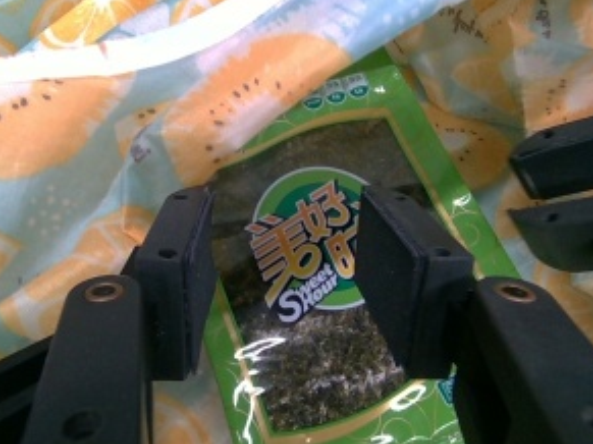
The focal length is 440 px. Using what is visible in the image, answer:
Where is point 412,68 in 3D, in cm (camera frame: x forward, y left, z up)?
(19.7, -5.0, 6.7)

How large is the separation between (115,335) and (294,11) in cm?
8.8

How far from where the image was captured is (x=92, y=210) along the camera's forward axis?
10.1 centimetres

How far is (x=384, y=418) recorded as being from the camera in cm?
12.9

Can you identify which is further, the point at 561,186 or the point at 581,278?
the point at 581,278

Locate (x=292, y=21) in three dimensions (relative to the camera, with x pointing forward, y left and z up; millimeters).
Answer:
(110, 1, 50)

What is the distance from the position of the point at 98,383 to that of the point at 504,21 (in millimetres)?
174

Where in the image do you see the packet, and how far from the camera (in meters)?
(312, 365), 0.132 meters

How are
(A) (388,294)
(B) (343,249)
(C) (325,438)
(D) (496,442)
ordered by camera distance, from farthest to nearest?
1. (B) (343,249)
2. (C) (325,438)
3. (A) (388,294)
4. (D) (496,442)

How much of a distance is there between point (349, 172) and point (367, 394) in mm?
74

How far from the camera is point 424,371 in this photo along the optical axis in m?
0.087

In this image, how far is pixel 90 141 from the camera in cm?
9.8

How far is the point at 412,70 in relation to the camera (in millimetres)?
197

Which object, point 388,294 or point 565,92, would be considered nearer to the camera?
point 388,294

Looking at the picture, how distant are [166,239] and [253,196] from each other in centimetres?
7.1

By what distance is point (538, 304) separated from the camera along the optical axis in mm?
73

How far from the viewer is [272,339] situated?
0.435 ft

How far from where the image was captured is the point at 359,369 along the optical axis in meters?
0.134
